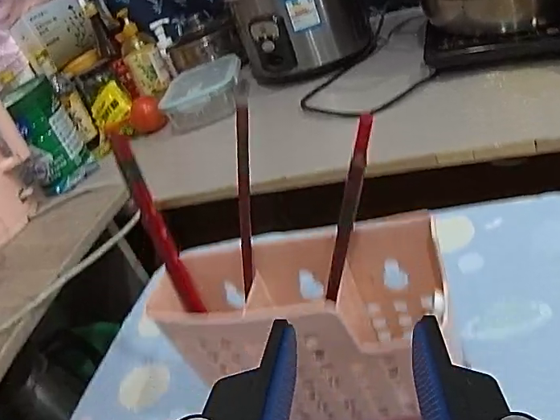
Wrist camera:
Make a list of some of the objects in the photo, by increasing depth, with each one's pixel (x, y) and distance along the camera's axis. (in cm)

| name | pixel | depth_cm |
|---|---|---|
| red chopstick | [153, 221] | 32.3 |
| clear plastic container | [204, 94] | 80.1 |
| red tomato | [145, 117] | 88.8 |

